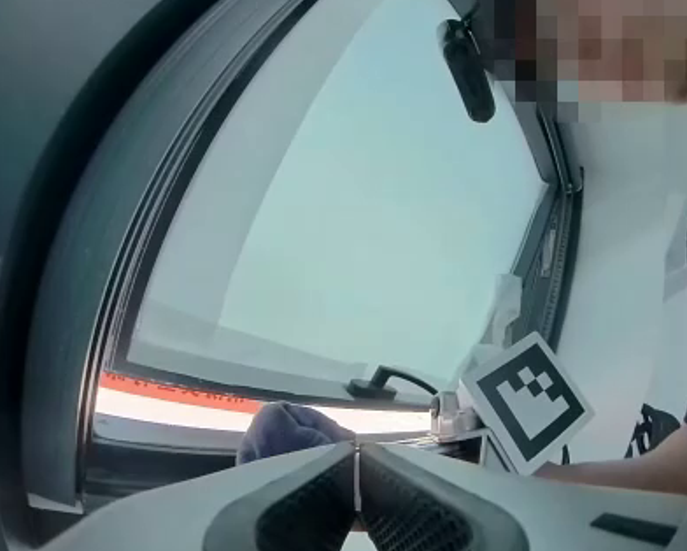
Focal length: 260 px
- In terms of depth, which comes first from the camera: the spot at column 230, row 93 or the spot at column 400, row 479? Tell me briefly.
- Looks like the spot at column 400, row 479.
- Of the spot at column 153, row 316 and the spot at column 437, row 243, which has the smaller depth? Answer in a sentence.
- The spot at column 153, row 316 is closest.
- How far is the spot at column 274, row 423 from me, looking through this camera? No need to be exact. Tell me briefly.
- 16 cm, roughly.
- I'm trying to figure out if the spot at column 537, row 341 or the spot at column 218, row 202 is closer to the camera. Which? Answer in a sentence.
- Pretty sure it's the spot at column 537, row 341.
